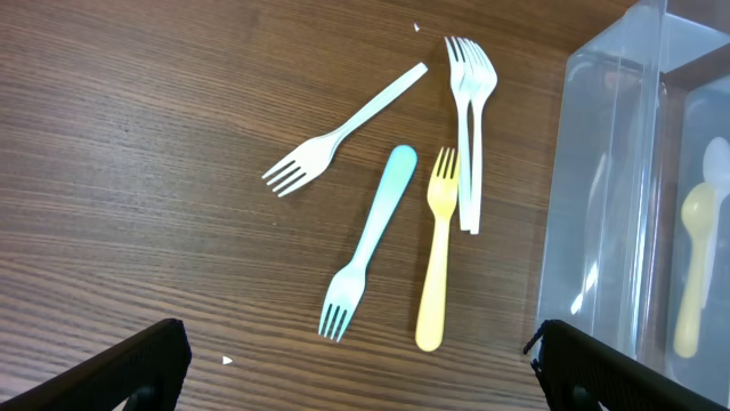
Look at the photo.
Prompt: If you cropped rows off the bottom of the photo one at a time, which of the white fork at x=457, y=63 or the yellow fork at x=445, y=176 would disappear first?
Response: the yellow fork

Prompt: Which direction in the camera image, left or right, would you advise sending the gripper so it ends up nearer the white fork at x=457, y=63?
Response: right

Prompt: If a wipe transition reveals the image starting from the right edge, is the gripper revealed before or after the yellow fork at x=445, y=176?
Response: after

